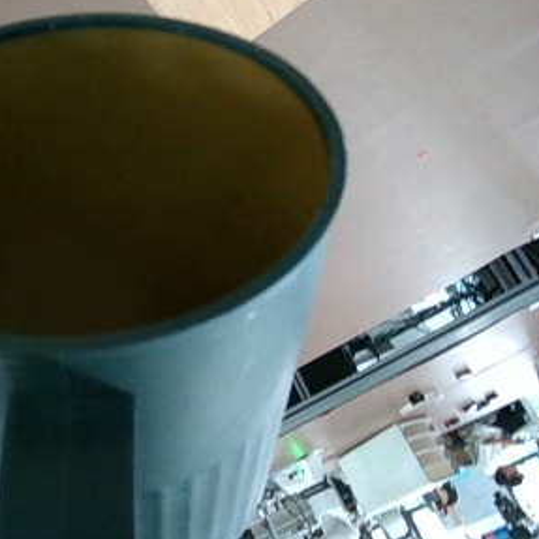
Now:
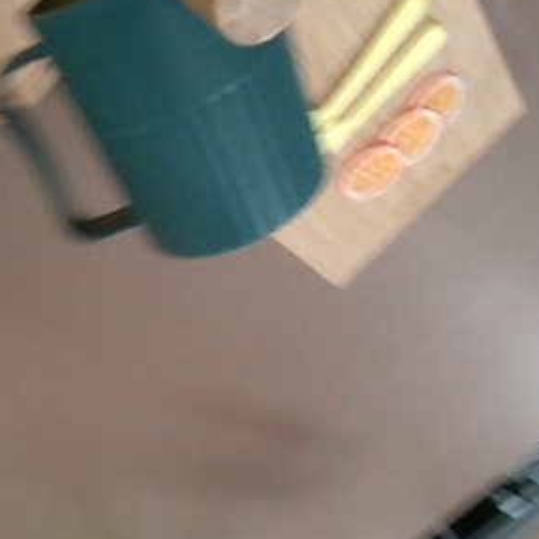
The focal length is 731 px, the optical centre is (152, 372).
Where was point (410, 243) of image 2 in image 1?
[309, 32]
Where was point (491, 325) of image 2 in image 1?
[381, 165]
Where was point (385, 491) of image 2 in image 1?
hidden
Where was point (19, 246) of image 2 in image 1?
out of view
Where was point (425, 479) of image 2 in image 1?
hidden
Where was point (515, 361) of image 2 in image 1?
[398, 213]
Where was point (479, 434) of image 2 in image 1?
[344, 287]
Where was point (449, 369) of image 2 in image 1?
hidden
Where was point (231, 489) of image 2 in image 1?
hidden
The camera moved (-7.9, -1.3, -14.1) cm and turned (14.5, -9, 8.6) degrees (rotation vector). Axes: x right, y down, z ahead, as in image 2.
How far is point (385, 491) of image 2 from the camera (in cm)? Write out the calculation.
Same point in image 1: hidden, so can't triangulate
Depth ≈ 132.0 cm
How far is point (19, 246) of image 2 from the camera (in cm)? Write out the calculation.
Same point in image 1: out of view, so can't triangulate
Depth ≈ 55.2 cm
